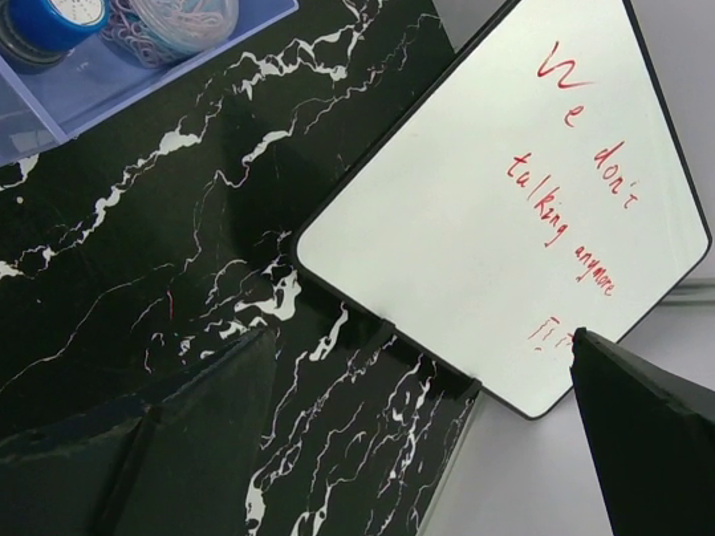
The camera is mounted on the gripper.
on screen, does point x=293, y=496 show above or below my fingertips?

In the shot, point x=293, y=496 is below the fingertips.

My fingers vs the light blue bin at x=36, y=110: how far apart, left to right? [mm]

The left/right displacement of the light blue bin at x=36, y=110 relative to the tool tip is 145 mm to the left.

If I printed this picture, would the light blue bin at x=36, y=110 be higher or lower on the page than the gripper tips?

In the picture, the light blue bin at x=36, y=110 appears higher than the gripper tips.

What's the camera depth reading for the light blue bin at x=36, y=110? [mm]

The light blue bin at x=36, y=110 appears at a camera distance of 194 mm.

